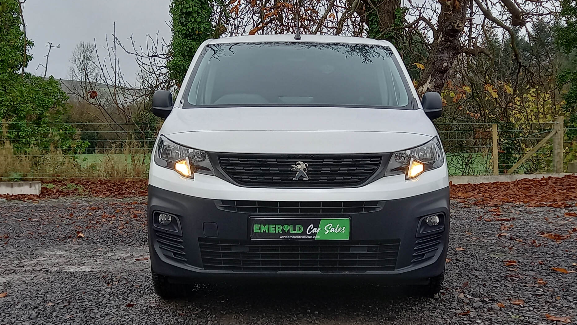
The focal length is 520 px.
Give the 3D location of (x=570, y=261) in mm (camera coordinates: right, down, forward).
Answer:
(2450, 864, 4534)

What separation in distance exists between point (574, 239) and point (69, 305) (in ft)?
16.2

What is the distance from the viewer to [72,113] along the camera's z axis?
15779mm

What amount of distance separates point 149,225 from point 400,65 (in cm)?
232

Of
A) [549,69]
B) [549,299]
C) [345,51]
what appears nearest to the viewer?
[549,299]

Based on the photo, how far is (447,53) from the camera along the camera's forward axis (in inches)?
446

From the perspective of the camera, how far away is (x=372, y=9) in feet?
40.6

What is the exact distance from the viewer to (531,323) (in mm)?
3052

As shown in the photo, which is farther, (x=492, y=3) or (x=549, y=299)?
(x=492, y=3)

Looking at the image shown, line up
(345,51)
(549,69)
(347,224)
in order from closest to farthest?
(347,224)
(345,51)
(549,69)

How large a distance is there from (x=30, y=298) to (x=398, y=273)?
8.36 feet

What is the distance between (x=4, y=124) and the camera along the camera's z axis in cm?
1151

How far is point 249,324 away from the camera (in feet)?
10.2

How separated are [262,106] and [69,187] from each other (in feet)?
28.9

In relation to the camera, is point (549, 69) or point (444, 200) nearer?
point (444, 200)

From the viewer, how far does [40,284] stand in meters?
4.05

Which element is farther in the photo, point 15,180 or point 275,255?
point 15,180

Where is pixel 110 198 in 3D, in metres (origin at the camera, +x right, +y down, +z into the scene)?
(-3.43, 0.70, 10.09)

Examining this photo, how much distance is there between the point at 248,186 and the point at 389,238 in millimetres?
821

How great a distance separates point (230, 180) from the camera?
9.42 feet

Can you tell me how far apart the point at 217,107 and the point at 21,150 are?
9407 millimetres

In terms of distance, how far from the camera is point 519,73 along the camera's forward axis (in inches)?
537

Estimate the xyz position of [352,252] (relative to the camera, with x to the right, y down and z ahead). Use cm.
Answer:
(35, 49, 287)
